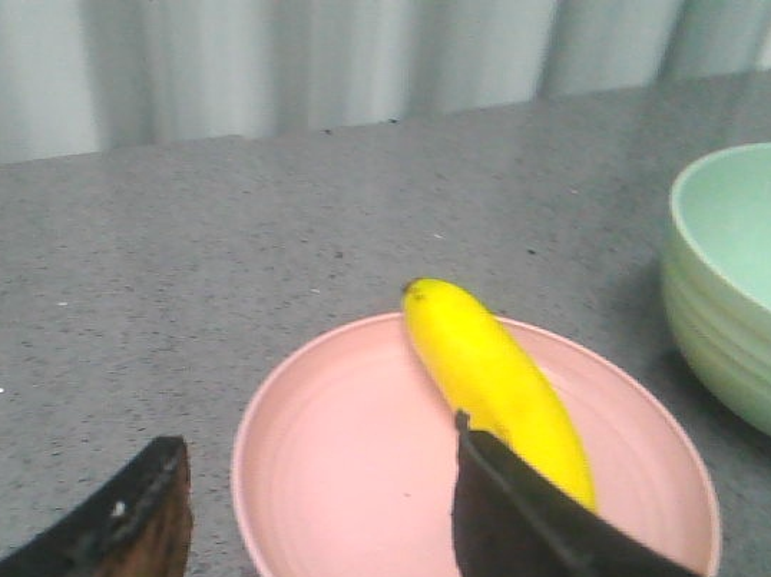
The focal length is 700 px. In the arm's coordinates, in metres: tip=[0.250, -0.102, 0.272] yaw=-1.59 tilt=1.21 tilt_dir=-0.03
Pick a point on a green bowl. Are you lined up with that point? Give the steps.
Green bowl: pixel (718, 182)
Where the gripper would land, going straight down: below the picture
Offset right in the picture ~ 0.209 m
Offset up in the picture ~ 0.254 m
Picture right, in the arm's axes = (cos(yaw), sin(yaw)) = (cos(-1.59), sin(-1.59)) = (-0.019, -1.000)
Picture up, in the arm's axes = (-sin(yaw), cos(yaw)) = (1.000, -0.019)
Move = offset right * picture right + offset up * picture up = 0.209 * (-0.019, -1.000) + 0.254 * (1.000, -0.019) = (0.250, -0.214) m
Goal = tip + move = (0.250, -0.102) + (0.250, -0.214) = (0.500, -0.316) m
Length of the move = sqrt(0.250**2 + (-0.214)**2) = 0.329 m
Lined up (within 0.02 m)? 0.329 >= 0.02, so no
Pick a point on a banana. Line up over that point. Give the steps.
Banana: pixel (480, 368)
Where the gripper would land, going straight down: below the picture
Offset right in the picture ~ 0.081 m
Offset up in the picture ~ 0.161 m
Picture right, in the arm's axes = (cos(yaw), sin(yaw)) = (cos(-1.59), sin(-1.59)) = (-0.019, -1.000)
Picture up, in the arm's axes = (-sin(yaw), cos(yaw)) = (1.000, -0.019)
Move = offset right * picture right + offset up * picture up = 0.081 * (-0.019, -1.000) + 0.161 * (1.000, -0.019) = (0.159, -0.084) m
Goal = tip + move = (0.250, -0.102) + (0.159, -0.084) = (0.409, -0.186) m
Length of the move = sqrt(0.159**2 + (-0.084)**2) = 0.180 m
Lined up to begin with (within 0.02 m)? 0.180 >= 0.02, so no
